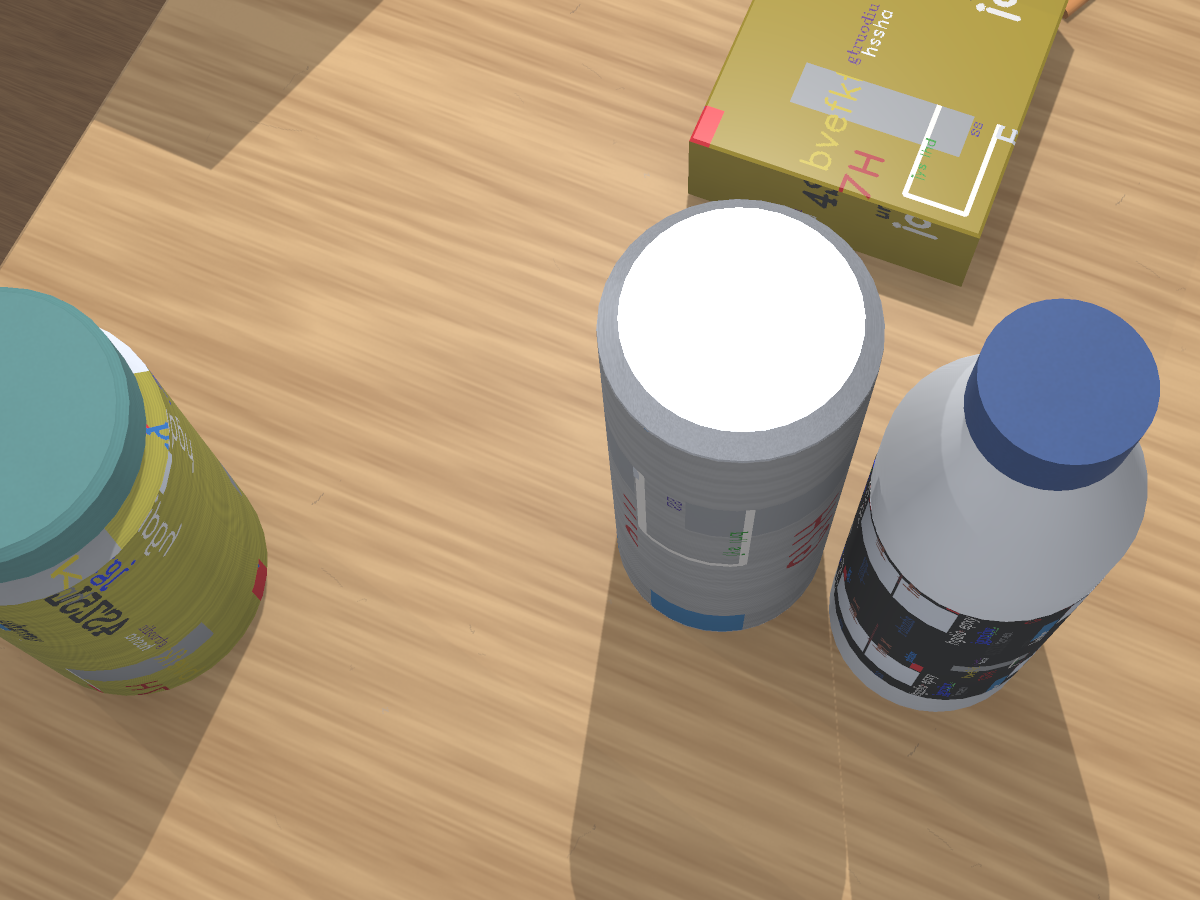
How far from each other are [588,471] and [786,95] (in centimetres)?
11.3

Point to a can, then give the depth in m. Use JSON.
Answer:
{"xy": [733, 404], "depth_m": 0.287}

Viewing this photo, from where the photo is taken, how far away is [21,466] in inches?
12.24

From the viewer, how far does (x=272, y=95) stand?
47.1cm

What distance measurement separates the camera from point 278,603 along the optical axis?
1.368 ft

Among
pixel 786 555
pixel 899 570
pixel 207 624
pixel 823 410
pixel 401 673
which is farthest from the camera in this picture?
pixel 401 673

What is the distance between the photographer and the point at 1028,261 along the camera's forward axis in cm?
44.2

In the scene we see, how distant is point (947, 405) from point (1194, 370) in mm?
167

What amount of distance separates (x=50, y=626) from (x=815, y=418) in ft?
0.55

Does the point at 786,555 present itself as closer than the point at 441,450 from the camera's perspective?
Yes

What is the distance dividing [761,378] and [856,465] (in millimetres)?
142

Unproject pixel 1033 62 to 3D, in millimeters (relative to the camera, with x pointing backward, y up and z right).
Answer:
(-430, 103, 116)

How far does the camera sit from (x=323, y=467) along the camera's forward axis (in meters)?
0.43

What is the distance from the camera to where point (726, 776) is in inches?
15.63

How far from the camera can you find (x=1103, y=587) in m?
0.41

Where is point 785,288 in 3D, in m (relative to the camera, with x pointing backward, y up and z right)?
(-0.295, 0.030, 0.034)

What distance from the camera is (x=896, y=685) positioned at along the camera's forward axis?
38.6cm

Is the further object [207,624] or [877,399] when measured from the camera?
[877,399]
